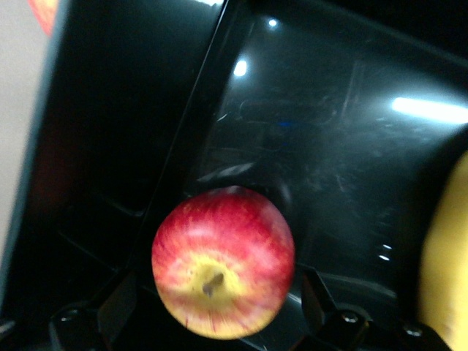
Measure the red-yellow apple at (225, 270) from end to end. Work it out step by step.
Real span ~ 6.9 cm
Endpoints: (206, 191), (242, 336)
Span in pixels = sqrt((242 - 206)**2 + (336 - 191)**2) = 149 px
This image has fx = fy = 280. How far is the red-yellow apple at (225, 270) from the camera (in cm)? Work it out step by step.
Depth = focal length * real span / span in pixels = 280 * 6.9 / 149 = 13.0 cm
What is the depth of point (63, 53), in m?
0.078
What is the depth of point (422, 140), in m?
0.156
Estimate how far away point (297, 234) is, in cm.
18.2
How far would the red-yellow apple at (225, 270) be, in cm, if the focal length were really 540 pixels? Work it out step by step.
Depth = focal length * real span / span in pixels = 540 * 6.9 / 149 = 25.0 cm
